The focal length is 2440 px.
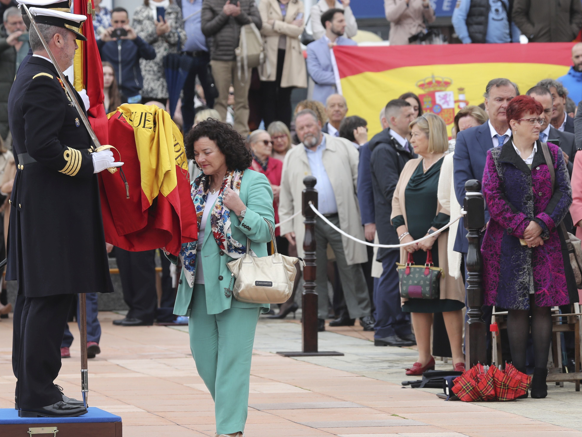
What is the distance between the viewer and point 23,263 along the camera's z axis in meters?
12.9

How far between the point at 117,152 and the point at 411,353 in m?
9.74

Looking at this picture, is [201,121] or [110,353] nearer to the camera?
[201,121]

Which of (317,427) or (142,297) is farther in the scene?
(142,297)

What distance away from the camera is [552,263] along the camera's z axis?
17.6 m

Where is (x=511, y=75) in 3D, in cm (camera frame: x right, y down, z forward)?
(266, -172, 2947)

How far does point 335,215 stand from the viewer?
2586 cm

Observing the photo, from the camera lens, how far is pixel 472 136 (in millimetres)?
18922

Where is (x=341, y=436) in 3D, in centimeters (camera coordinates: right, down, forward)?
(30, 130, 1454)

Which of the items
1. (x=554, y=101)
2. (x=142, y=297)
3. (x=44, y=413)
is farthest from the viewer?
(x=142, y=297)

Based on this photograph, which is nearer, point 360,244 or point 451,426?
point 451,426

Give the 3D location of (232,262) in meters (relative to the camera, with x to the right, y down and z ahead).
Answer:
(-0.33, 0.25, 13.73)

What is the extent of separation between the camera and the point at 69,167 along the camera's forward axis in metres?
12.6

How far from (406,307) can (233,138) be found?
19.0ft

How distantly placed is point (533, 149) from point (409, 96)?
6513 millimetres

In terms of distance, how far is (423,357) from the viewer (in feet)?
65.2

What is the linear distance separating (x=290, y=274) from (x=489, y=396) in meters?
3.84

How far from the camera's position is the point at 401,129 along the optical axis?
76.6 feet

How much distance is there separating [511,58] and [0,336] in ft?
25.9

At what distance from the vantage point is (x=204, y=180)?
14252mm

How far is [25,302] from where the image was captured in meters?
13.1

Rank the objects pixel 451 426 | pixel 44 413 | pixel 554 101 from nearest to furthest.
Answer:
pixel 44 413, pixel 451 426, pixel 554 101

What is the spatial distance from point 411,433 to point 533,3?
17318mm
